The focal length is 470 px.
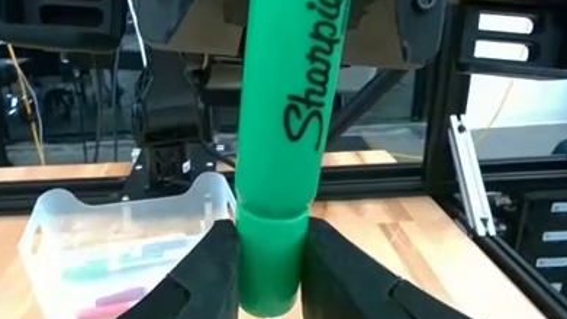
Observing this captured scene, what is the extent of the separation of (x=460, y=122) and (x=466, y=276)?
0.657 feet

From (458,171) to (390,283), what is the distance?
54.3 centimetres

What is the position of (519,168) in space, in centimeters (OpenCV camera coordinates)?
(31.6, 1.3, 67.3)

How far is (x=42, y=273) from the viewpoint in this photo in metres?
0.380

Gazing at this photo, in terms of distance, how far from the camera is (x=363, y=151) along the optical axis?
764 millimetres

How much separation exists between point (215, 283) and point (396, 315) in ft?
0.088

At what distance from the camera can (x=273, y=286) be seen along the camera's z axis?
0.326 feet

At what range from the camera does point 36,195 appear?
593 mm

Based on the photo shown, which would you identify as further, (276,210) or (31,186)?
(31,186)

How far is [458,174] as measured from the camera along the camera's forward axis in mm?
585

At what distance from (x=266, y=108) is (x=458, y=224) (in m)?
0.540

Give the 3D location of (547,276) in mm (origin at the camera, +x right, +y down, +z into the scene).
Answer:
(359, 160, 686)

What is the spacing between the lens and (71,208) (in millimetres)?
458

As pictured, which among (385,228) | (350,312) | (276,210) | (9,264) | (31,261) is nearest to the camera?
(350,312)

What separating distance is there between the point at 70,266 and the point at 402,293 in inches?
15.72

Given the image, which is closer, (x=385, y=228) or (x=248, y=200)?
(x=248, y=200)

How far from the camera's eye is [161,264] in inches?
17.72

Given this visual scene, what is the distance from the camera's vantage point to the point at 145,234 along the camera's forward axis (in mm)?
505

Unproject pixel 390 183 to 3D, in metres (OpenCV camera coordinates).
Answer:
(0.138, 0.031, 0.636)

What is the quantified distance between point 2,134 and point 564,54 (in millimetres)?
2150

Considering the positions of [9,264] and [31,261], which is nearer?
[31,261]

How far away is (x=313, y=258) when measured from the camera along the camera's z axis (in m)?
0.089

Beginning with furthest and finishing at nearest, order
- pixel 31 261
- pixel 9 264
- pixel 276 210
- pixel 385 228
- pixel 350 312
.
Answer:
pixel 385 228 > pixel 9 264 > pixel 31 261 > pixel 276 210 > pixel 350 312
